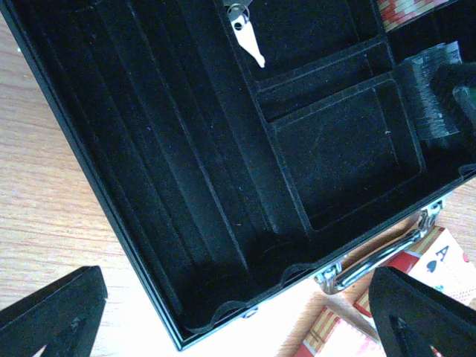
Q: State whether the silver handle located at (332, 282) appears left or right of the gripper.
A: right
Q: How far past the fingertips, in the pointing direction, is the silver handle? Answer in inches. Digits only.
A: 2.9
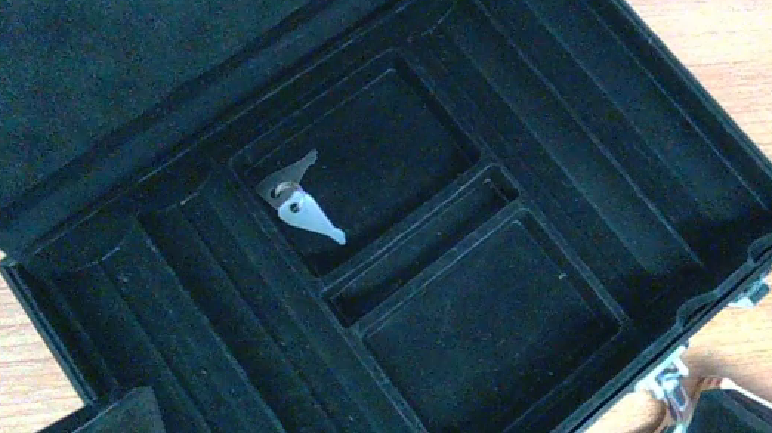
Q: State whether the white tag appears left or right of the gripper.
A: left
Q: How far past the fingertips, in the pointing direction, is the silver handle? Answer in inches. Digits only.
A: 4.8
